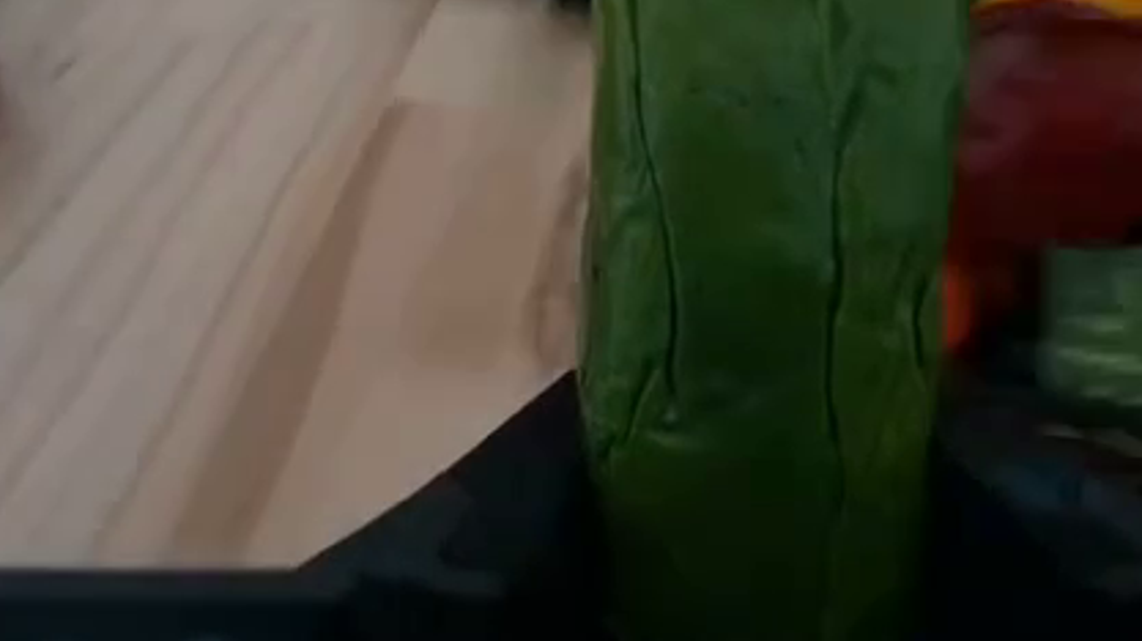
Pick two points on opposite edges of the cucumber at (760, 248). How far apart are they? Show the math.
Actual size ≈ 3.1 cm
Opposite edges: (588, 247), (944, 251)
Apparent size = √((944 − 588)² + (251 − 247)²) = 356 px
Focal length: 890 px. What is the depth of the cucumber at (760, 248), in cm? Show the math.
Distance = focal length × actual size / apparent size = 890 × 3.1 / 356 = 7.8 cm
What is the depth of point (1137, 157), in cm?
23.5
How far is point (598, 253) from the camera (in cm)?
7.9
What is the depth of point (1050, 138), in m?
0.239
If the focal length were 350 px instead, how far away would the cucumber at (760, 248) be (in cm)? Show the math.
Distance = focal length × actual size / apparent size = 350 × 3.1 / 356 = 3.0 cm
